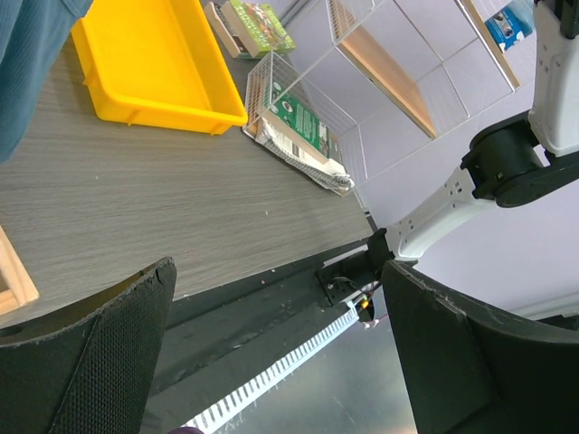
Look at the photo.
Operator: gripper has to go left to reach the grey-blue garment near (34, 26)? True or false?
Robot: true
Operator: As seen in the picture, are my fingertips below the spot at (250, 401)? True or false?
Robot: False.
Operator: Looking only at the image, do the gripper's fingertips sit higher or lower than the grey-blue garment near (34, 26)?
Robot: In the image, the gripper's fingertips appear lower than the grey-blue garment near (34, 26).
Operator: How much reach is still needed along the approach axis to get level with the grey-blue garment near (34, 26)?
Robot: It's 0.139 meters.
